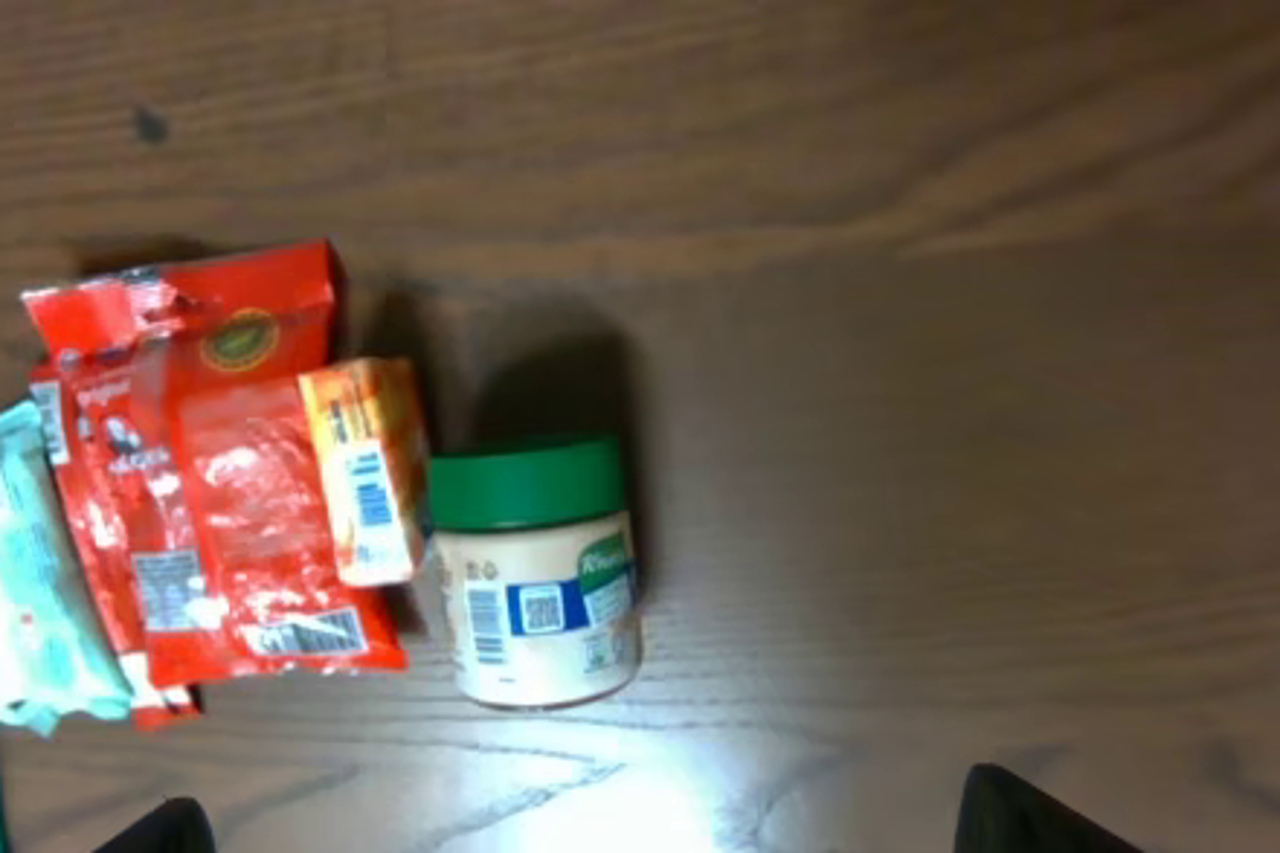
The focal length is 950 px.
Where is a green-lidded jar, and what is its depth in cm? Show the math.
Location: (529, 509)
Edge pixels: (522, 446), (552, 702)
Span in pixels = √((552 - 522)² + (702 - 446)²) = 258 px
True span ≈ 8.2 cm
Distance from the camera = focal length · true span / span in pixels = 950 · 8.2 / 258 = 30.2 cm
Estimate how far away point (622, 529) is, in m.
0.310
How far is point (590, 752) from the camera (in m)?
0.372
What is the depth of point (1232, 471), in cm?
31.7
